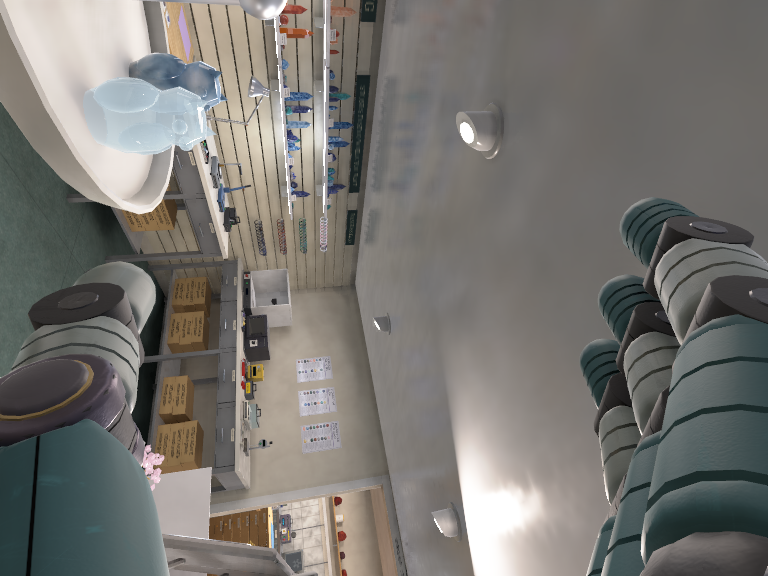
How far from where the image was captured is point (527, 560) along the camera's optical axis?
1.484 metres

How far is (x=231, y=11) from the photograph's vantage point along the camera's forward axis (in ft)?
8.573

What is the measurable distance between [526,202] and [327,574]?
732.8cm

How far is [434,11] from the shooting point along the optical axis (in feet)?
6.343

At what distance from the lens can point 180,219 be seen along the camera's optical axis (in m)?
3.846

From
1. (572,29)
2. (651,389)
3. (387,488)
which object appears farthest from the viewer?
(387,488)

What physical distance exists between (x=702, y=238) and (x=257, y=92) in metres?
3.051

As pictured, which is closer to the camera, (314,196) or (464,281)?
(464,281)

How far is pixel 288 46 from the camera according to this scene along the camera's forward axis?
2.834 metres

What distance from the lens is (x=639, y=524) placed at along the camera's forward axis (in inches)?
3.75

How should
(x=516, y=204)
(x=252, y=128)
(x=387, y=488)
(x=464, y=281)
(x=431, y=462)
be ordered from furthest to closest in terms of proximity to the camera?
(x=387, y=488) → (x=252, y=128) → (x=431, y=462) → (x=464, y=281) → (x=516, y=204)

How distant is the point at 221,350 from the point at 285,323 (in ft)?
2.826

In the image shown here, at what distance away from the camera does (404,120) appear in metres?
2.542

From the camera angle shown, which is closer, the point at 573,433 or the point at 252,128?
the point at 573,433

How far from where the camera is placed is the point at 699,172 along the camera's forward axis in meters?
0.756

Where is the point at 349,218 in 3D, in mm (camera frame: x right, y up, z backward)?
(-338, 680, -4210)

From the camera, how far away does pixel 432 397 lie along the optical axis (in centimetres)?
242.8

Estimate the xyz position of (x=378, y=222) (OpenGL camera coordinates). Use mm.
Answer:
(-45, 536, -3519)

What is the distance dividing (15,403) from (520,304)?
1.393 m

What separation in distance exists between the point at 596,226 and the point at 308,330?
12.996 feet

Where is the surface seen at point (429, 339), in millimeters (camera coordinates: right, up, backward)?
(254, -287, -2397)

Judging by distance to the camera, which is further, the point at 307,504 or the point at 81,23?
the point at 307,504

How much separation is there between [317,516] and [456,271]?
6.704m
